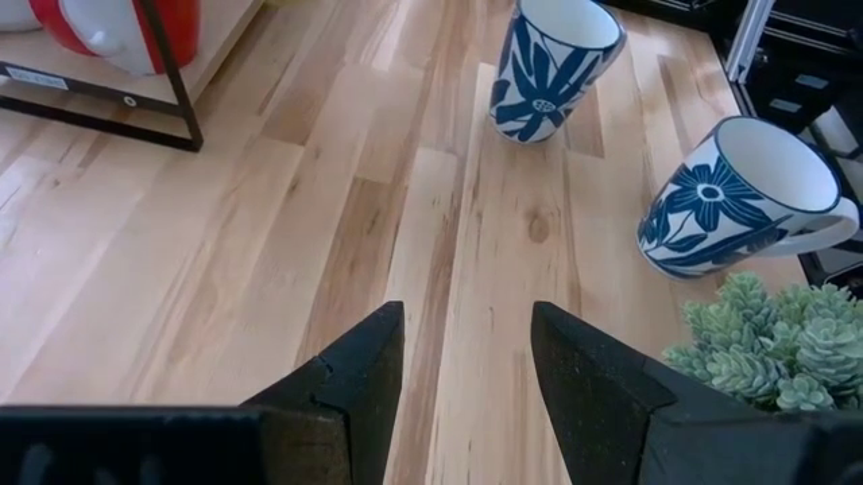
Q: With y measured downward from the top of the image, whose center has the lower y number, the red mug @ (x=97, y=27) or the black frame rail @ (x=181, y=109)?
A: The red mug
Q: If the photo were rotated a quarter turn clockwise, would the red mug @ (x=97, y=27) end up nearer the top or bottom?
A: Top
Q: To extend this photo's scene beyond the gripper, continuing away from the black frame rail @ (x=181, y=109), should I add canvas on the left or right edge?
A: Right
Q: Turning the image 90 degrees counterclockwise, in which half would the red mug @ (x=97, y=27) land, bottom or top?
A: Bottom
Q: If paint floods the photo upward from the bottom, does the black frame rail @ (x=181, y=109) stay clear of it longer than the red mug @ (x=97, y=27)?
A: No
